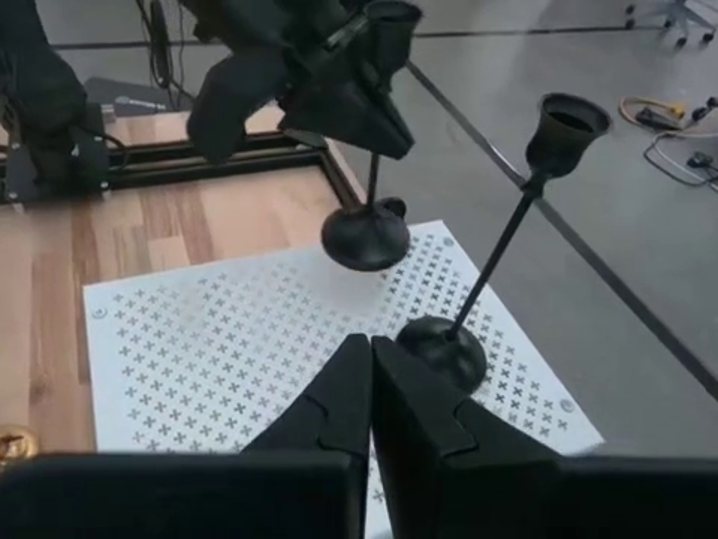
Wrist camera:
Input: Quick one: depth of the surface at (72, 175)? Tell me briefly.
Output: 60.6 centimetres or so.
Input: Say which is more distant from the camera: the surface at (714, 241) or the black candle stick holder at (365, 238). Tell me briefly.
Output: I think the surface at (714, 241).
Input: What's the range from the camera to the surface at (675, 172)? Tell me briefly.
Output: The depth is 262.4 centimetres.
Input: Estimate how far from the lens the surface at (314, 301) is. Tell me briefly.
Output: Estimated at 38.4 centimetres.
